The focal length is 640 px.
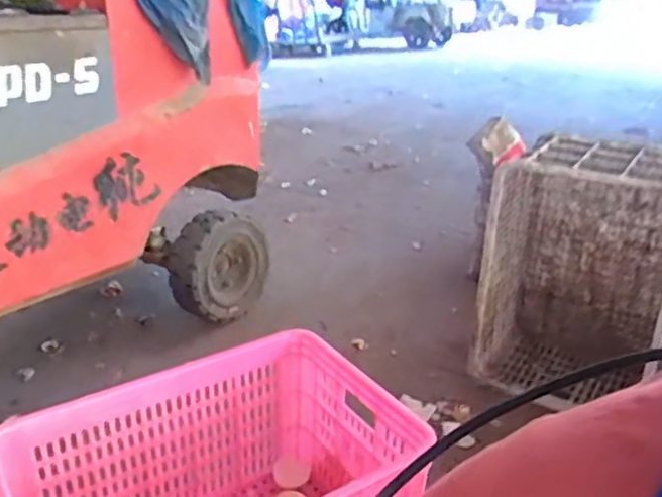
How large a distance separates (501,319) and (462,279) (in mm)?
557

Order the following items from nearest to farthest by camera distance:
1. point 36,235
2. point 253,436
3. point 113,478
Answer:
1. point 113,478
2. point 253,436
3. point 36,235

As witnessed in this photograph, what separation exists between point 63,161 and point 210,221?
19.37 inches

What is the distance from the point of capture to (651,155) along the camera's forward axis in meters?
1.304

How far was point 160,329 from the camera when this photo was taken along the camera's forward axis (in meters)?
1.735

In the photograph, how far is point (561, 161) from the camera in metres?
1.350

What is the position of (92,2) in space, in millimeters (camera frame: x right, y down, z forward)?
(-562, -578, 1492)

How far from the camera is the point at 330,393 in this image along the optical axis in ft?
3.631

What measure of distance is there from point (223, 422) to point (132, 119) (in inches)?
30.70

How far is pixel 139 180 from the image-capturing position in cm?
152.7

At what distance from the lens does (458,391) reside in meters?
1.525

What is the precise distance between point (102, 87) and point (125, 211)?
285 mm

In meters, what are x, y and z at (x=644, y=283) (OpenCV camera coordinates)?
(0.718, 0.080, 1.496)

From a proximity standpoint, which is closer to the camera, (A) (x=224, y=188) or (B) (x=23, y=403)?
(B) (x=23, y=403)

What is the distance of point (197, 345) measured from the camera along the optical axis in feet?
5.661

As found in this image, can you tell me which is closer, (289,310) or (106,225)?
(106,225)

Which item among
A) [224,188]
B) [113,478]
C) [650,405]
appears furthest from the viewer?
[224,188]

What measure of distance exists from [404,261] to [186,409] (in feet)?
4.593

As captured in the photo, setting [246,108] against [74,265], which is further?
[246,108]

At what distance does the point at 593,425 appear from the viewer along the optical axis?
22.9cm

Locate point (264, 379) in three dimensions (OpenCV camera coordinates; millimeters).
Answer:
(-118, 233, 1141)

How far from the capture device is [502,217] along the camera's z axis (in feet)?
4.774

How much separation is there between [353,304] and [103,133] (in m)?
0.957
